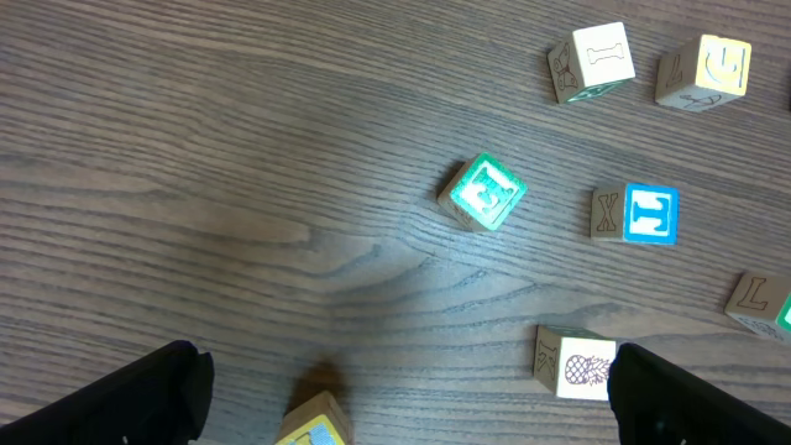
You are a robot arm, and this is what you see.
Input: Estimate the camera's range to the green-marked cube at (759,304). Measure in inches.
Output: 9.0
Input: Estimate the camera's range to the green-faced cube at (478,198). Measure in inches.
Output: 7.9
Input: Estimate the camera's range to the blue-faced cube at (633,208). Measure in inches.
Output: 8.2
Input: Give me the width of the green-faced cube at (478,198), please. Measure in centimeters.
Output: 3.3
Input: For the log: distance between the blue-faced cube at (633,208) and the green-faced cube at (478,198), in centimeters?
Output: 8.3
